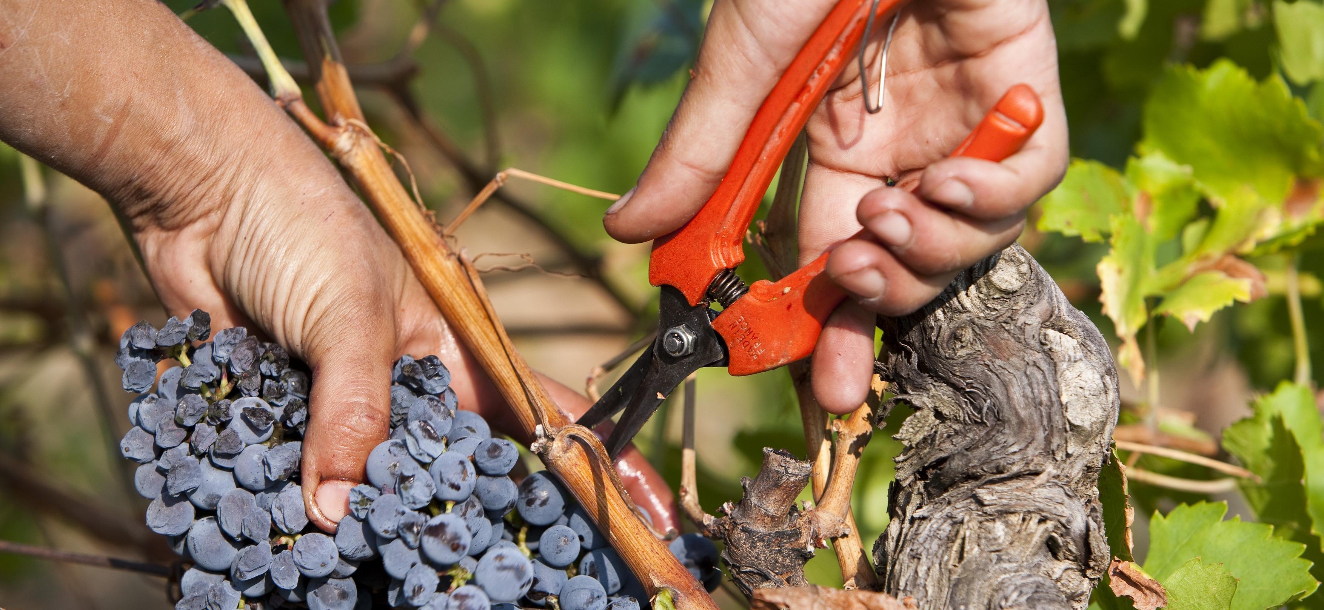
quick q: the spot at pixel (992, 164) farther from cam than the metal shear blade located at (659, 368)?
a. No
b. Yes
a.
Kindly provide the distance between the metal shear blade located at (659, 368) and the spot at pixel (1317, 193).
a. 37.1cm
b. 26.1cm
b.
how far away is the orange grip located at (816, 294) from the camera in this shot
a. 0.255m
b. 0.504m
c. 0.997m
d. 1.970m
a.
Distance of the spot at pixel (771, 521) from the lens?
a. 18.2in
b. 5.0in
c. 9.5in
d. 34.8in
c.
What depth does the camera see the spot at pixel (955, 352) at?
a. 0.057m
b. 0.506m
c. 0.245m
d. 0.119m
c.
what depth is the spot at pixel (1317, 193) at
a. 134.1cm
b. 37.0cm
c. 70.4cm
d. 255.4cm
b.
